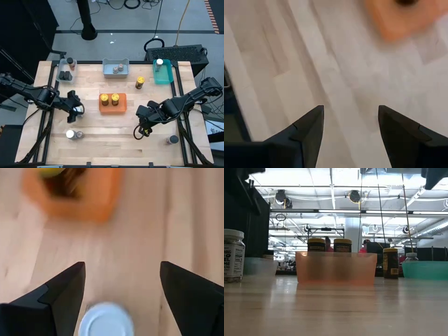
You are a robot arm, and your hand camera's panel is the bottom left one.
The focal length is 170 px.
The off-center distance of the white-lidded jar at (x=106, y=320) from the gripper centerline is 9 millimetres left.
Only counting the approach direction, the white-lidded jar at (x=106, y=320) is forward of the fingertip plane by 12 millimetres.
